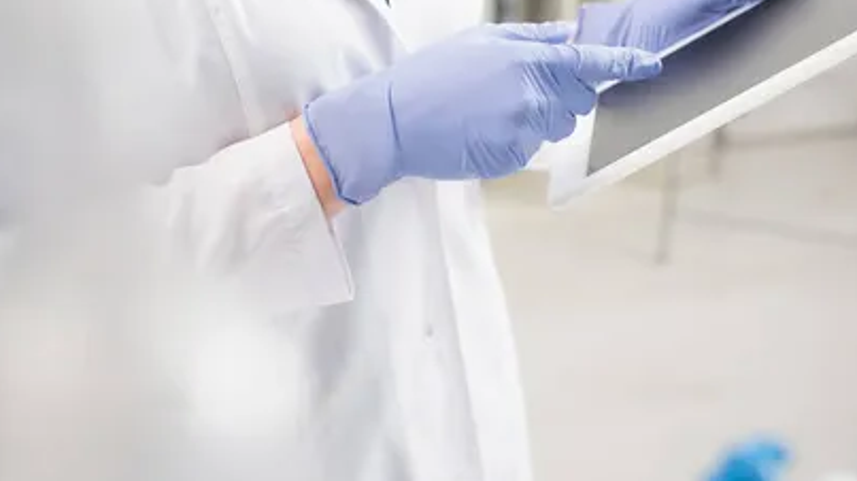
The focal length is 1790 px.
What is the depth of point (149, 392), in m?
0.710
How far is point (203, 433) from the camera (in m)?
0.739
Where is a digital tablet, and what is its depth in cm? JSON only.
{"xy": [745, 64], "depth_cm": 98.4}
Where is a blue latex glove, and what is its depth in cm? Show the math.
Location: (466, 105)
Opposite edges: (317, 147), (649, 54)
Span in pixels = √((649 - 317)² + (147 - 54)²) = 345 px
Physical span ≈ 18.7 cm
Distance = focal length · physical span / span in pixels = 1790 · 18.7 / 345 = 97.0 cm
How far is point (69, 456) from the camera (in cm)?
70.4
